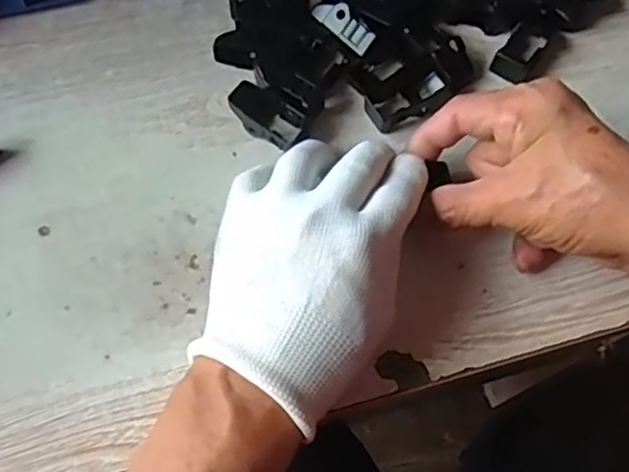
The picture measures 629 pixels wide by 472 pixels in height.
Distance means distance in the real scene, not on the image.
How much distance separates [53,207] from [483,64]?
0.278 meters

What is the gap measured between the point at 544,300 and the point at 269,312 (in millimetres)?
157

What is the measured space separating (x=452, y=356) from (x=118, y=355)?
0.570 feet

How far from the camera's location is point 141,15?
0.426m

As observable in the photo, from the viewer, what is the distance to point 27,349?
1.115ft

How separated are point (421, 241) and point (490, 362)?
0.242 ft

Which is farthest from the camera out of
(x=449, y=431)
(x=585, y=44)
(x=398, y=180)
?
(x=449, y=431)

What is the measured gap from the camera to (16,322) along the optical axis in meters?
0.345

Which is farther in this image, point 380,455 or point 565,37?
point 380,455

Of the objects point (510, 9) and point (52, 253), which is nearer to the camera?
point (52, 253)

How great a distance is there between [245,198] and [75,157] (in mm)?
118

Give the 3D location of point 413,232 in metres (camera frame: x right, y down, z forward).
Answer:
(0.055, -0.002, 0.372)

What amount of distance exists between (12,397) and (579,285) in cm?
30.4

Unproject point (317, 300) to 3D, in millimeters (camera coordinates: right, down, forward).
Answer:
(1, 29, 295)

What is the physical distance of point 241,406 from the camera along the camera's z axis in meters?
0.286

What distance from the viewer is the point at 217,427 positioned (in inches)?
11.09

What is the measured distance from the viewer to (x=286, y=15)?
40.7 centimetres

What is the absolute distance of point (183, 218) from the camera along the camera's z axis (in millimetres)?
373

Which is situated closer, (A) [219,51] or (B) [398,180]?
(B) [398,180]

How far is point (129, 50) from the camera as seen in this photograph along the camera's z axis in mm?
415

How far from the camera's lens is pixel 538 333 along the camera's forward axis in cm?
35.4

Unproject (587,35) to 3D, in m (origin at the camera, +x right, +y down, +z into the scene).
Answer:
(0.176, -0.130, 0.432)

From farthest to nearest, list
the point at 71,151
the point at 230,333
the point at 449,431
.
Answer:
1. the point at 449,431
2. the point at 71,151
3. the point at 230,333
